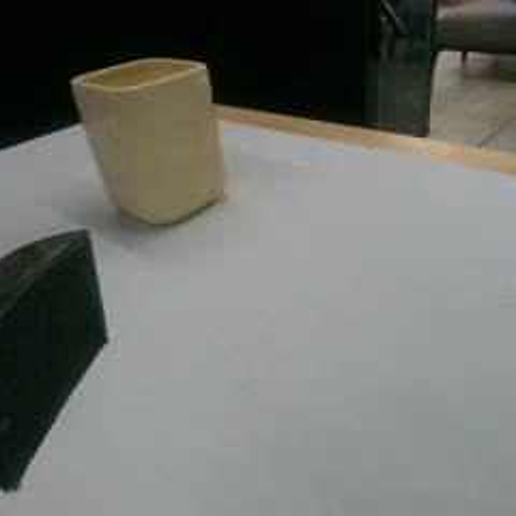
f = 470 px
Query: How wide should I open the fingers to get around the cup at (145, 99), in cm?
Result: I'd estimate 10.0cm.
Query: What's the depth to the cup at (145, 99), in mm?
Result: Looks like 318mm.
